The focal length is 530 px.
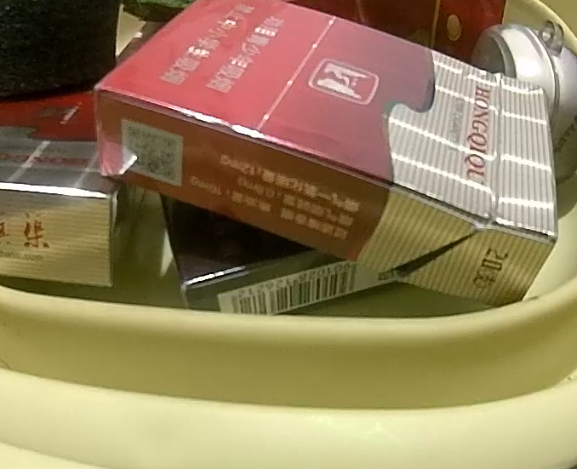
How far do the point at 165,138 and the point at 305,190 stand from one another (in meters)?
0.03

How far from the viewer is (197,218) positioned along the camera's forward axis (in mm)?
113

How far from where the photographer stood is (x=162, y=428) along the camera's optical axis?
66 mm

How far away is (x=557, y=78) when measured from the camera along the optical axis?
12.3 centimetres

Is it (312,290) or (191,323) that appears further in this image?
(312,290)

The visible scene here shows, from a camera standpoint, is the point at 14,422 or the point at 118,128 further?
the point at 118,128

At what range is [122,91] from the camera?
0.291 ft

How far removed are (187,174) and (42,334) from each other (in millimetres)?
43

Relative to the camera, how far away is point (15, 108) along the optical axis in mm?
118

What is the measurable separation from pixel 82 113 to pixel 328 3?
0.07 meters

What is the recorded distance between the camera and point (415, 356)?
87 millimetres

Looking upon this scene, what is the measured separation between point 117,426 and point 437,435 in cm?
4.4

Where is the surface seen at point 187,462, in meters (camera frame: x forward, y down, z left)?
(0.064, 0.030, 0.014)

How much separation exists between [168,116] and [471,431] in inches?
2.76

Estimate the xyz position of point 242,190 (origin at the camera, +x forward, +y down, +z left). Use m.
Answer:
(0.092, -0.008, 0.008)

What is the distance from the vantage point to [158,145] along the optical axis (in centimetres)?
9.2

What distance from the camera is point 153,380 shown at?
0.310ft

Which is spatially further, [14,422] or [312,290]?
[312,290]

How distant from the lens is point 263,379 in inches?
3.59

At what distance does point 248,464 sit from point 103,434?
22 mm

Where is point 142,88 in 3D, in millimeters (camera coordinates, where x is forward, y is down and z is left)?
(90, -27, 27)
